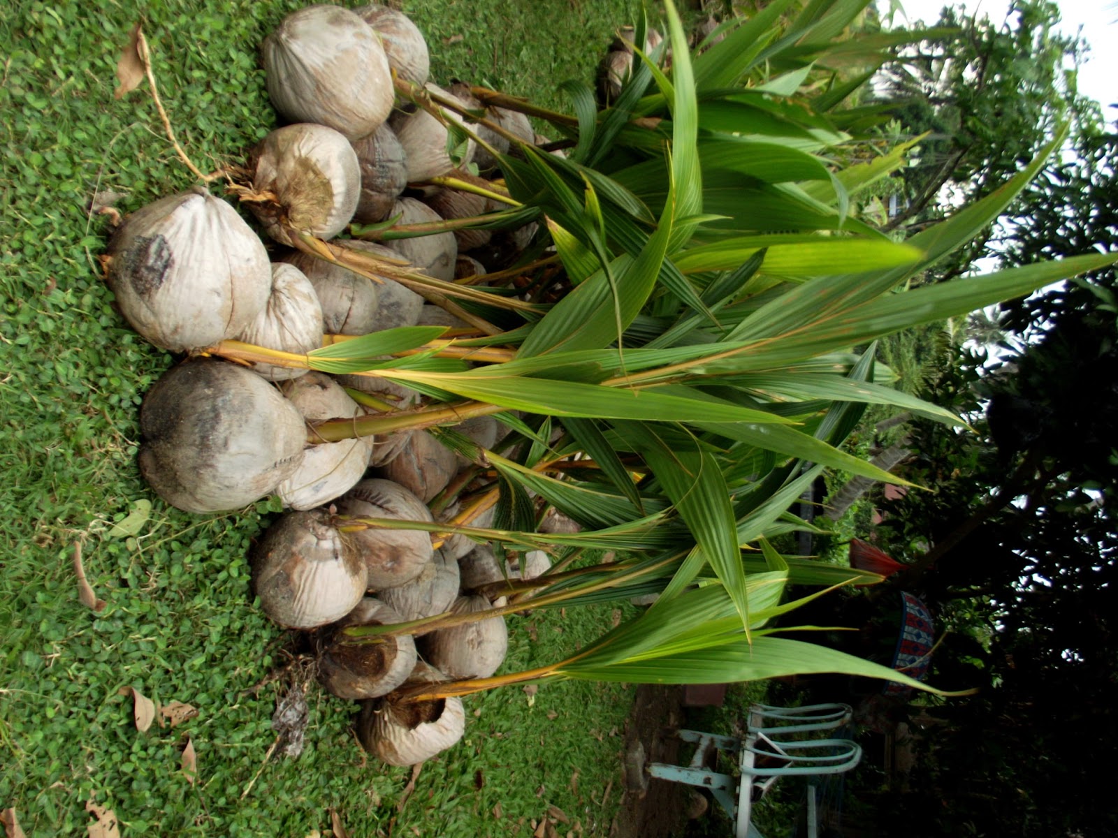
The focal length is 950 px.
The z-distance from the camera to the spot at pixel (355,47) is 1.46 m.
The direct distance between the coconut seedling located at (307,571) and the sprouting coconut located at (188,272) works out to 0.50 m.
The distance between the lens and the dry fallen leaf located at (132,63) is 1.34 m.
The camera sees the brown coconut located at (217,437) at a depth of 1.30 m.
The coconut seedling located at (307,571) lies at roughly 1.49 m from the camera.
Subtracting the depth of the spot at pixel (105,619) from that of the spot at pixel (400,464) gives 0.42 m.
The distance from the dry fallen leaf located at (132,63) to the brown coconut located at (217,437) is 0.55 m.
